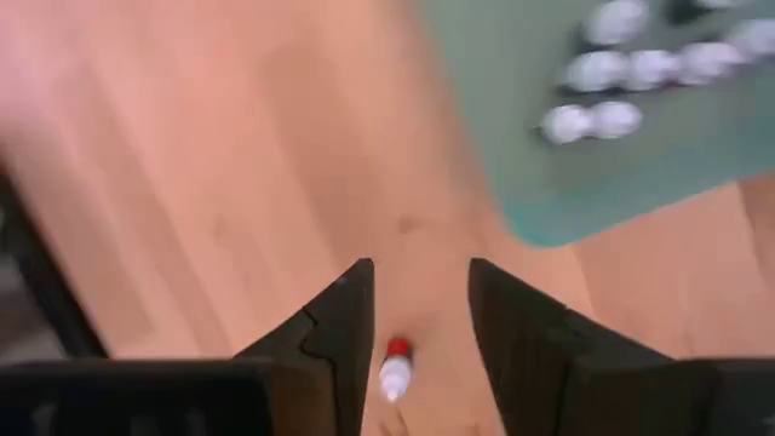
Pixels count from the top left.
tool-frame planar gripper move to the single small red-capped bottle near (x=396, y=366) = 6 mm left, 103 mm down.
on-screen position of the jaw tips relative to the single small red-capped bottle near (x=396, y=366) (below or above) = Above.
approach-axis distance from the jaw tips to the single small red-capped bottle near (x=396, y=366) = 86 mm.
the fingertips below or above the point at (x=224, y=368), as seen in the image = Above.
